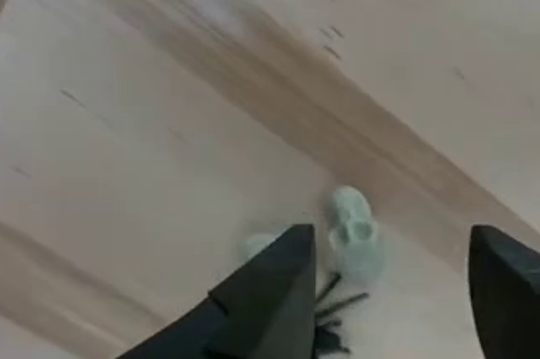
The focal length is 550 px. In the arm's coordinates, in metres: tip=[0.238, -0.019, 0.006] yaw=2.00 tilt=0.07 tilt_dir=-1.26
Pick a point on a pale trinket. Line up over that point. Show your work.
Pale trinket: at (353, 221)
Where the gripper would land: (404, 222)
Offset right in the image ≈ -0.012 m
Offset up in the image ≈ 0.000 m
Image right, in the arm's axes = (cos(yaw), sin(yaw)) = (cos(2.00), sin(2.00)) = (-0.416, 0.909)
Image up, in the arm's axes = (-sin(yaw), cos(yaw)) = (-0.909, -0.416)
Move = offset right × image right + offset up × image up = -0.012 × (-0.416, 0.909) + 0.000 × (-0.909, -0.416) = (0.005, -0.011) m
Goal = tip + move = (0.238, -0.019) + (0.005, -0.011) = (0.243, -0.030) m
Distance to move = √(0.005² + (-0.011)²) = 0.012 m
Lined up before moving (within 0.02 m)? 0.012 < 0.02, so yes
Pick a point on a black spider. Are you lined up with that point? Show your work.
Black spider: at (331, 339)
Where the gripper would land: (404, 222)
Offset right in the image ≈ -0.017 m
Offset up in the image ≈ -0.031 m
Image right, in the arm's axes = (cos(yaw), sin(yaw)) = (cos(2.00), sin(2.00)) = (-0.416, 0.909)
Image up, in the arm's axes = (-sin(yaw), cos(yaw)) = (-0.909, -0.416)
Move = offset right × image right + offset up × image up = -0.017 × (-0.416, 0.909) + (-0.031) × (-0.909, -0.416) = (0.035, -0.003) m
Goal = tip + move = (0.238, -0.019) + (0.035, -0.003) = (0.273, -0.022) m
Distance to move = √(0.035² + (-0.003)²) = 0.035 m
Lined up (within 0.02 m)? 0.035 ≥ 0.02, so no
